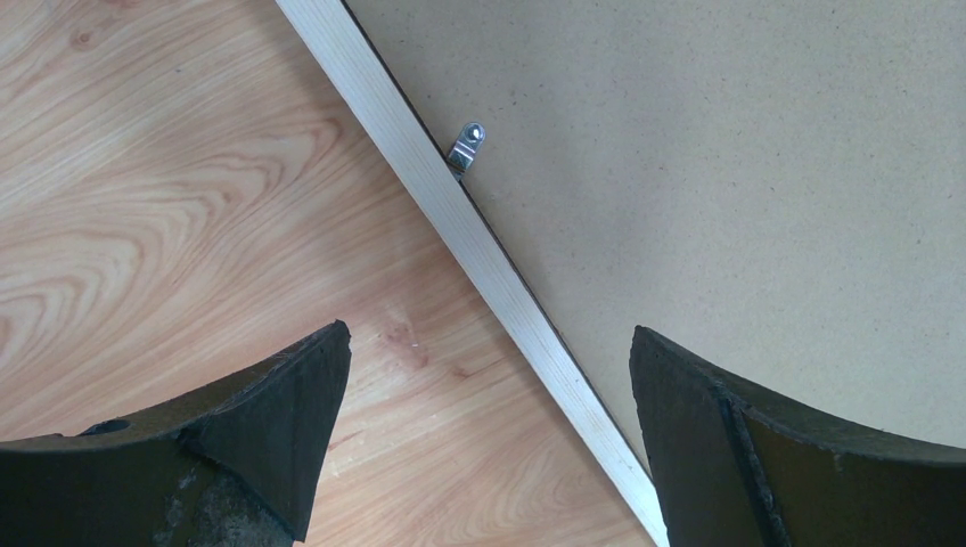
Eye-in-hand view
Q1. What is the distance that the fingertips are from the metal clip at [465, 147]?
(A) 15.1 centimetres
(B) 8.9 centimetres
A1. (B)

